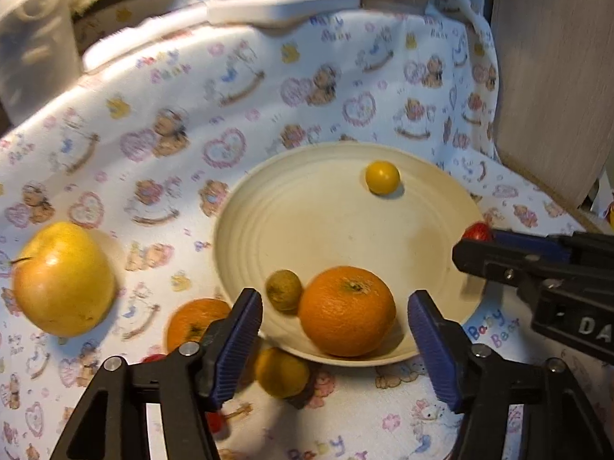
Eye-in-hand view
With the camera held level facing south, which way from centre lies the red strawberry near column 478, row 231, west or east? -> West.
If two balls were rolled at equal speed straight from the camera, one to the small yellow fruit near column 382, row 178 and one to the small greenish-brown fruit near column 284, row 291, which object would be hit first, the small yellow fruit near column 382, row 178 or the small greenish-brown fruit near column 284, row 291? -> The small greenish-brown fruit.
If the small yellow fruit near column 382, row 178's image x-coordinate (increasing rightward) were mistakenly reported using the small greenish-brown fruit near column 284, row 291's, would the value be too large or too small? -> Too small.
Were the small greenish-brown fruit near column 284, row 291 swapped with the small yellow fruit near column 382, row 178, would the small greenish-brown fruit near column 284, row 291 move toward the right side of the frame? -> Yes.
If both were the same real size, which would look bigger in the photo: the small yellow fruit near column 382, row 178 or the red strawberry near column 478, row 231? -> The red strawberry.
